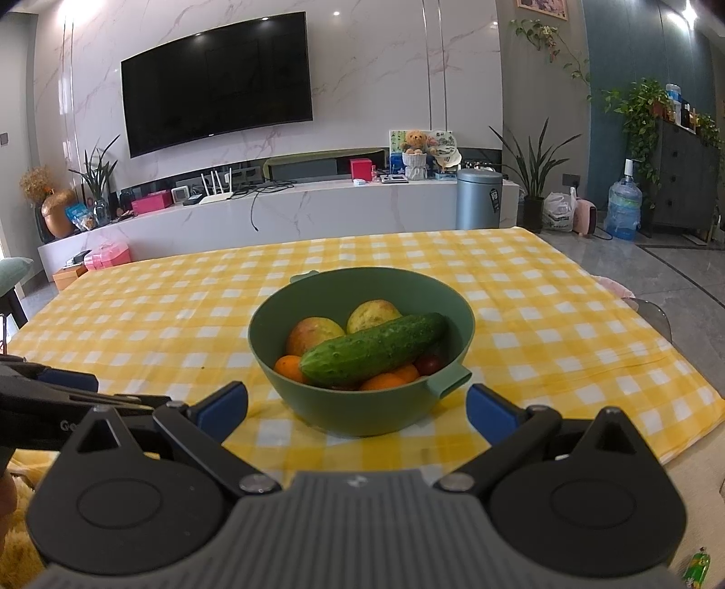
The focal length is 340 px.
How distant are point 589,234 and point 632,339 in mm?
2010

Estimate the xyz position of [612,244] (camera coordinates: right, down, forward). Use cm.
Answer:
(167.0, -40.1, 175.2)

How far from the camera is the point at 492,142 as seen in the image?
186.4 cm

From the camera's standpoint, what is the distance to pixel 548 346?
13.87 inches

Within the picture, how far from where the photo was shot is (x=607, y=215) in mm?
1928

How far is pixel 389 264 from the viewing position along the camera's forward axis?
0.575 m

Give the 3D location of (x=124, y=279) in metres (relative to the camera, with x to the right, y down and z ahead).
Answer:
(-0.511, -0.056, 0.611)

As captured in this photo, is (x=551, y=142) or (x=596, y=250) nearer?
(x=596, y=250)

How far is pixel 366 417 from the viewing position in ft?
0.751

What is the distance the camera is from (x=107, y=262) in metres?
1.610

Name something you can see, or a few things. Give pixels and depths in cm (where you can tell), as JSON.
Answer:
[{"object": "small dark red fruit", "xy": [429, 363], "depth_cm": 30.2}, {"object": "yellow-green pear", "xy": [372, 315]}, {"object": "green bowl", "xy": [363, 408], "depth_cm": 22.0}, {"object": "cucumber", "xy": [374, 349], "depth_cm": 25.2}, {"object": "reddish-yellow mango", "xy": [313, 333], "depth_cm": 31.1}]

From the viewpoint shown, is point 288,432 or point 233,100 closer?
point 288,432

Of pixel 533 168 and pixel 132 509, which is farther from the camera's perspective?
pixel 533 168

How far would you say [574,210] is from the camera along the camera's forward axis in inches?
72.52

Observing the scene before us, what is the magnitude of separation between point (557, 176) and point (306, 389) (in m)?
2.471

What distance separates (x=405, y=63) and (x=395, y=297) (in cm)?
187.5

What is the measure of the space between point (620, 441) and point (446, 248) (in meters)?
0.588

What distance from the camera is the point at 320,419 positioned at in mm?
243
